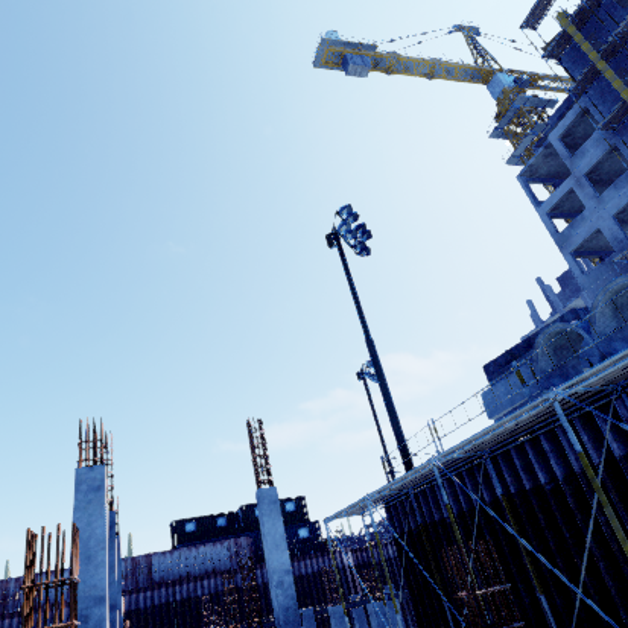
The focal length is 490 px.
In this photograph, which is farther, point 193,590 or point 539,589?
point 193,590

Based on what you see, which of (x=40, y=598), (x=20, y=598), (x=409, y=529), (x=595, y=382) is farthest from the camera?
(x=20, y=598)

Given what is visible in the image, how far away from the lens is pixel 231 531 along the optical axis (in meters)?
44.2

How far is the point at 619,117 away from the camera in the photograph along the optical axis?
3374 centimetres

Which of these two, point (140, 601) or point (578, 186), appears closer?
point (140, 601)

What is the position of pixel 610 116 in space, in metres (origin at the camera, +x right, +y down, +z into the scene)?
(18.99, -12.84, 33.18)

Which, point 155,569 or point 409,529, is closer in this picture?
point 409,529

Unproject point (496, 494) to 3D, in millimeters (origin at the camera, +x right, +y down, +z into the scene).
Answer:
(4364, 4397, 12250)

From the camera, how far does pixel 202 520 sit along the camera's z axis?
144 feet

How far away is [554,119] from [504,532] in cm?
4794

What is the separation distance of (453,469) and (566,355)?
162 inches

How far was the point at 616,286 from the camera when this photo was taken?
9.73 m

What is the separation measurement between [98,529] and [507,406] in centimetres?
1257

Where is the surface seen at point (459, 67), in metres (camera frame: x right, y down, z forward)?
(16.93, -29.21, 59.14)

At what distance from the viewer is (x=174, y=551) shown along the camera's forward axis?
1479 inches

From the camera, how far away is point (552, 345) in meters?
11.5

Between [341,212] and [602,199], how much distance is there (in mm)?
24503

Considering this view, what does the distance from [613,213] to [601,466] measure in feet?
103

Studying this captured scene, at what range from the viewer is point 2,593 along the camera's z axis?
32781 millimetres

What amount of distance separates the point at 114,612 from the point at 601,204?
3783cm

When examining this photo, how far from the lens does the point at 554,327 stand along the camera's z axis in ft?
36.2

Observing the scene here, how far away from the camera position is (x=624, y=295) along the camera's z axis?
10128 mm

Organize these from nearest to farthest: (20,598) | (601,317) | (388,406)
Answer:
(601,317), (388,406), (20,598)
